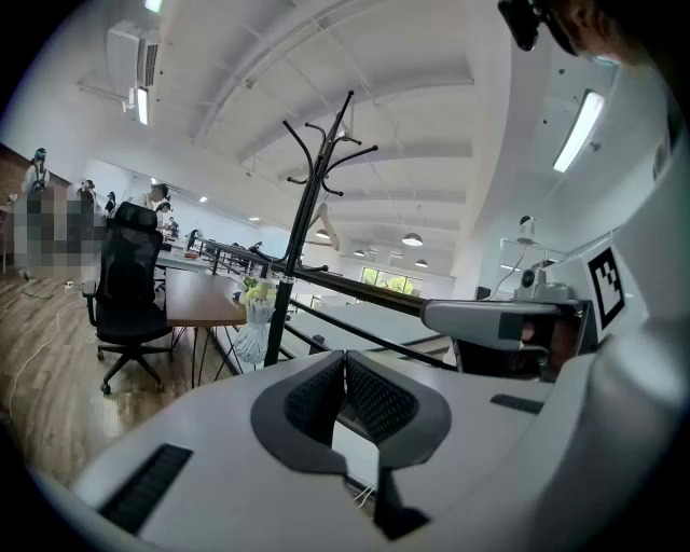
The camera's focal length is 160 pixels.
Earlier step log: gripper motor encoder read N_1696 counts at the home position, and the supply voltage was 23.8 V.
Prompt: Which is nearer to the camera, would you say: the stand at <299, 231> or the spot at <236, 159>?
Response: the stand at <299, 231>

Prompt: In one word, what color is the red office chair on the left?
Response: Black

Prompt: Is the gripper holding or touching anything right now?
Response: No, nothing

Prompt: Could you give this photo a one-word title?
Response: Workspace

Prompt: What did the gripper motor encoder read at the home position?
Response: The gripper motor encoder read N_1696 counts at the home position.

